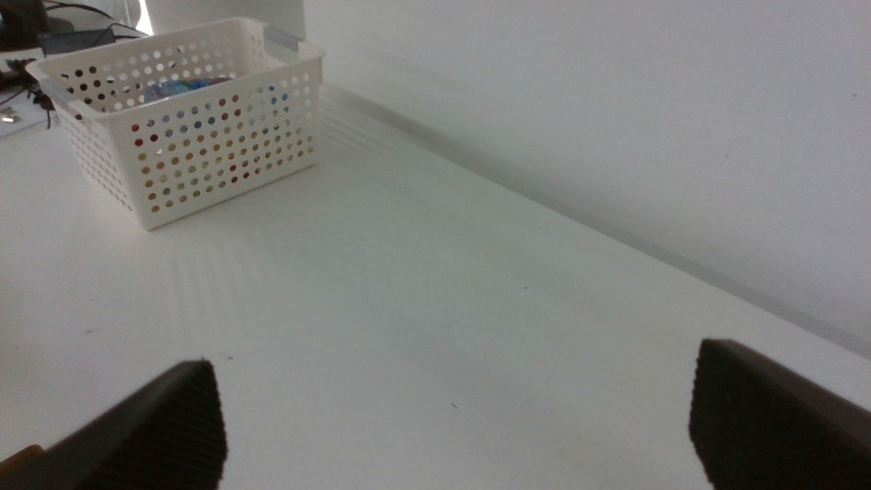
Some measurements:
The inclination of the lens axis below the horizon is 37°.
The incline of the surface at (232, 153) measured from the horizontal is 88°.
